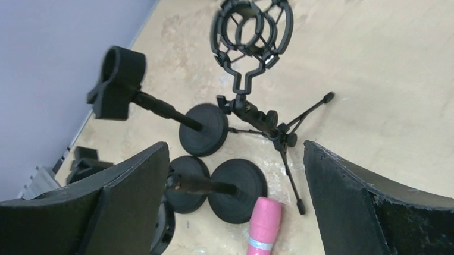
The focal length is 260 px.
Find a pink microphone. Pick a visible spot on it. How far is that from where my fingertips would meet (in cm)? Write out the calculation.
Where the fingertips would meet: pixel (233, 161), depth ≈ 14.8 cm
Pink microphone: pixel (266, 216), depth ≈ 37.9 cm
Forward = object depth - fingertip depth = 37.9 - 14.8 = 23.1 cm
Right of the fingertips ≈ 4.5 cm
Down from the fingertips ≈ 12.2 cm
Total distance = √(forward² + right² + down²) = √(23.1² + 4.5² + 12.2²) = 26.5 cm
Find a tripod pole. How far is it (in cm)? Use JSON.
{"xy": [145, 100], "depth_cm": 37.3}
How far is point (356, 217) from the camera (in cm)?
8.5
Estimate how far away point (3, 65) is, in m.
0.578
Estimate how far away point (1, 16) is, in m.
0.545
